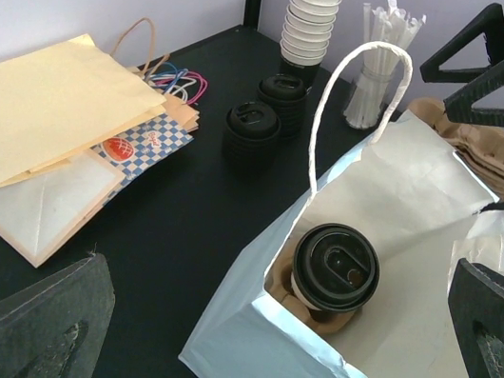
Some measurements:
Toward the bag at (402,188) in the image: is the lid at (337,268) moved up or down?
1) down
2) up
2)
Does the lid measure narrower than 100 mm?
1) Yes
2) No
1)
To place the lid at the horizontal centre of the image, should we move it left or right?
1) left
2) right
1)
